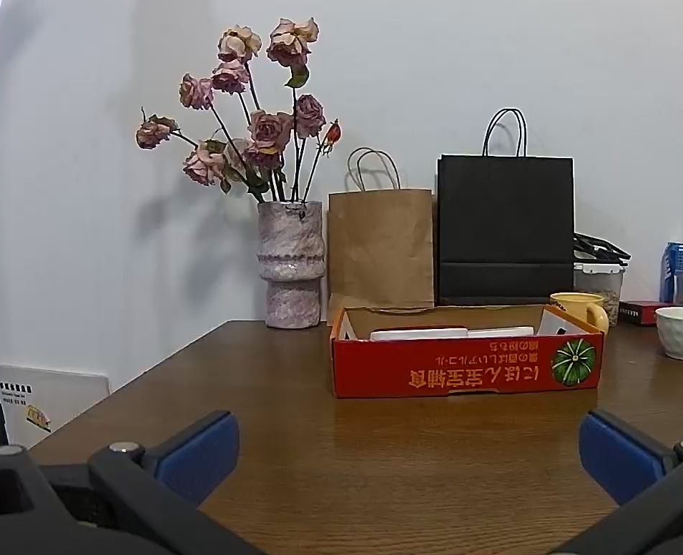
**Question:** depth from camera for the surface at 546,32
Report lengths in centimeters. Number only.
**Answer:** 99.0

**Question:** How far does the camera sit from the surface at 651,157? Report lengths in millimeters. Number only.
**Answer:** 986

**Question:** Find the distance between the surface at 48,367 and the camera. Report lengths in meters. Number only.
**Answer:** 1.242

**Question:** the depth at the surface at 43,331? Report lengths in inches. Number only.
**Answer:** 48.5

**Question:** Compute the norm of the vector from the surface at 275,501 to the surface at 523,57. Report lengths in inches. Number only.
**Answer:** 38.8

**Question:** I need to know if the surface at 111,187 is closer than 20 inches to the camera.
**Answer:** No.

